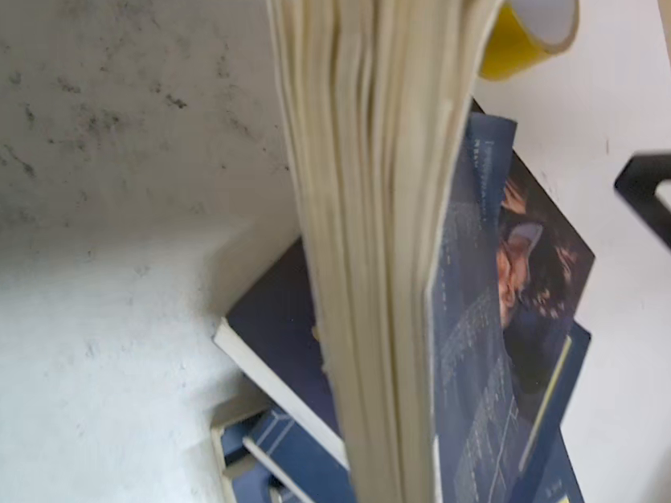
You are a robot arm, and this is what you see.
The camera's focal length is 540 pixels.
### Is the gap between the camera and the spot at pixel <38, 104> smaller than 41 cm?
yes

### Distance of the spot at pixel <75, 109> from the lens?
It's 22.3 cm away.

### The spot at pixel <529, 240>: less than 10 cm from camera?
no

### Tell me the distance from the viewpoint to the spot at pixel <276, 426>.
About 22.1 cm.

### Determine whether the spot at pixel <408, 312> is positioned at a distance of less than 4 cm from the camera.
no

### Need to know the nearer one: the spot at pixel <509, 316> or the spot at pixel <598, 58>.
The spot at pixel <509, 316>, it seems.

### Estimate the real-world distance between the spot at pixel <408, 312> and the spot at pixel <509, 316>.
They're about 21.7 cm apart.

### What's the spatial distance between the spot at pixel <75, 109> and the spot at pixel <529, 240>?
My estimate is 23.4 cm.

